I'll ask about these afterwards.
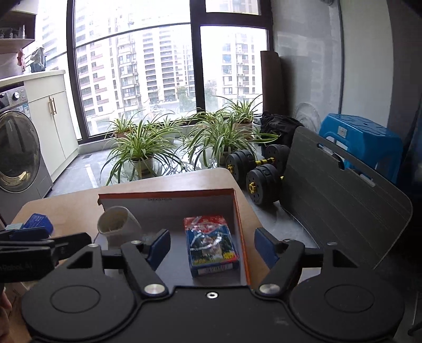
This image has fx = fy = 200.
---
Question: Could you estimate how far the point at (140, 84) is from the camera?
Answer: About 1522 mm from the camera.

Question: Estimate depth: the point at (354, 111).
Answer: About 802 mm from the camera.

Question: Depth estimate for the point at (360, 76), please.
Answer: I'd say 677 mm.

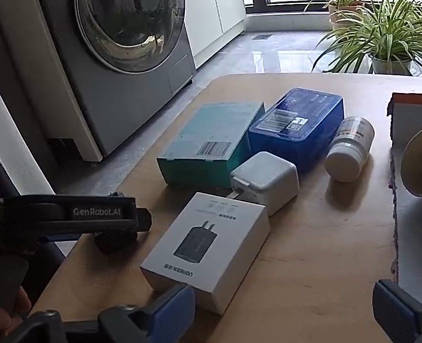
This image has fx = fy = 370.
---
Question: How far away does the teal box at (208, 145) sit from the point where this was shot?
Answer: 312 mm.

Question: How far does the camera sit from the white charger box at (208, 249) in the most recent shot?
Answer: Roughly 225 mm from the viewpoint.

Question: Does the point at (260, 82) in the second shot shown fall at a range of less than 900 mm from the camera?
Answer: yes

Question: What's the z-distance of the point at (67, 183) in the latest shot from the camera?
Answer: 1115 mm from the camera.

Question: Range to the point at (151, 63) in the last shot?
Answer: The point at (151, 63) in the last shot sits about 1151 mm away.

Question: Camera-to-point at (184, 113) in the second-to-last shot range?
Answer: 1743 mm from the camera.

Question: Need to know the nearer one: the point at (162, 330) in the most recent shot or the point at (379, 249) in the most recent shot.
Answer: Should be the point at (162, 330) in the most recent shot.

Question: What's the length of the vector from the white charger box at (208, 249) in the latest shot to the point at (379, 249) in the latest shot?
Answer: It comes to 112 mm.

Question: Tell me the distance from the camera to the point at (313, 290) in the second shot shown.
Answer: About 208 mm from the camera.

